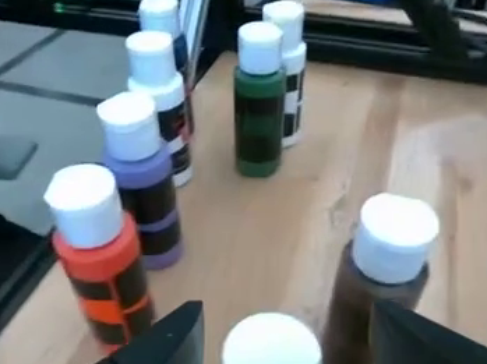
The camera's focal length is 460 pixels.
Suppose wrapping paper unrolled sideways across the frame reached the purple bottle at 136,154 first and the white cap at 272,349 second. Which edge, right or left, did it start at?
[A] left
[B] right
A
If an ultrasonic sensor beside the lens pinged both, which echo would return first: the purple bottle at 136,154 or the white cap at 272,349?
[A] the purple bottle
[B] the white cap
B
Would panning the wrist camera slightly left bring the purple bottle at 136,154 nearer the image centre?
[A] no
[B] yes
B
